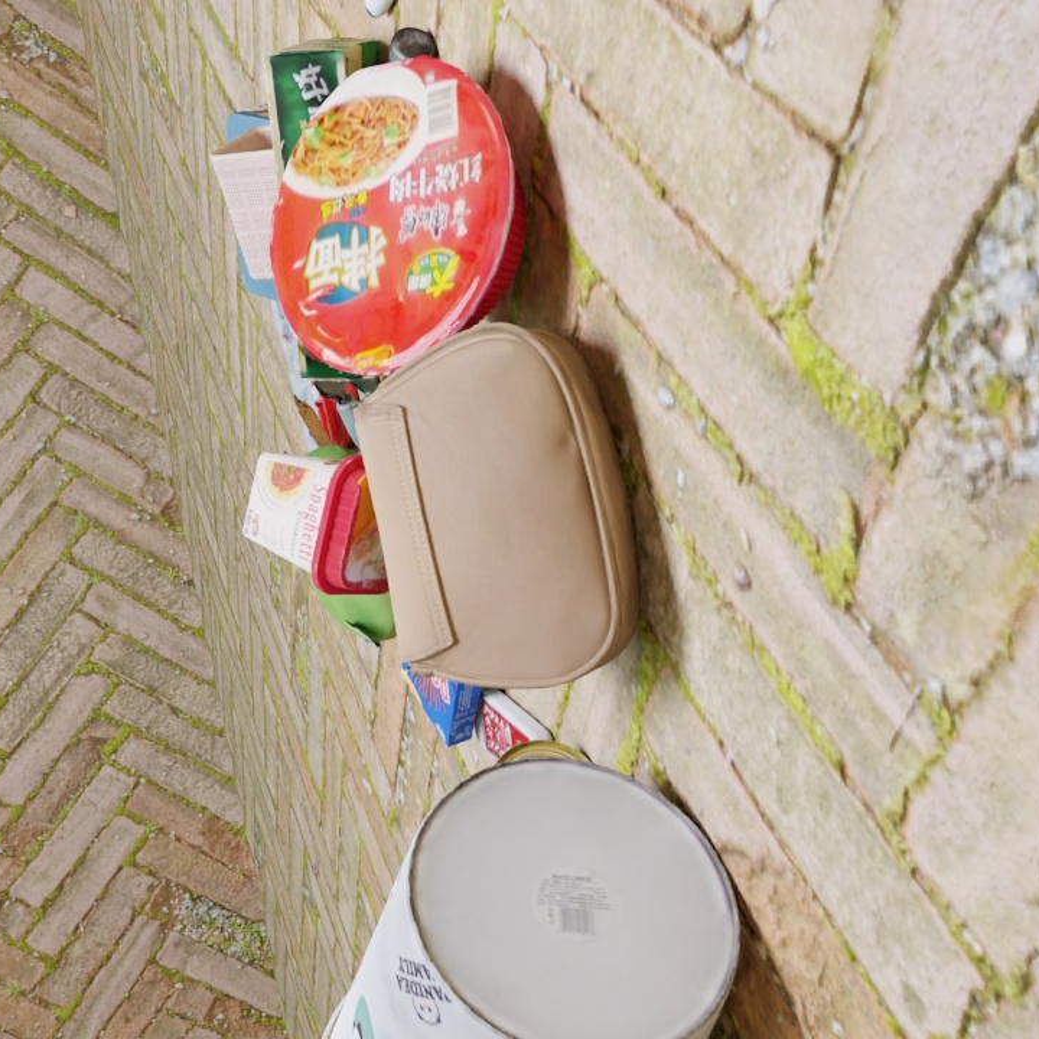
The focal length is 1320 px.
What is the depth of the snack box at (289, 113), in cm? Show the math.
Opposite edges: (326, 38), (326, 377)
True size ≈ 25.6 cm
Apparent size = 377 - 38 = 339 px
Depth = focal length × true size / apparent size = 1320 × 25.6 / 339 = 99.7 cm
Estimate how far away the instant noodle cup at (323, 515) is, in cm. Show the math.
Opposite edges: (243, 529), (377, 529)
True size ≈ 11.3 cm
Apparent size = 377 - 243 = 134 px
Depth = focal length × true size / apparent size = 1320 × 11.3 / 134 = 111.3 cm
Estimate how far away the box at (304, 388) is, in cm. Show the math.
Opposite edges: (269, 301), (345, 453)
True size ≈ 17.1 cm
Apparent size = √((345 - 269)² + (453 - 301)²) = 170 px
Depth = focal length × true size / apparent size = 1320 × 17.1 / 170 = 132.8 cm
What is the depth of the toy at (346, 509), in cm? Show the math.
Opposite edges: (327, 398), (370, 641)
True size ≈ 23.2 cm
Apparent size = √((370 - 327)² + (641 - 398)²) = 247 px
Depth = focal length × true size / apparent size = 1320 × 23.2 / 247 = 124.0 cm
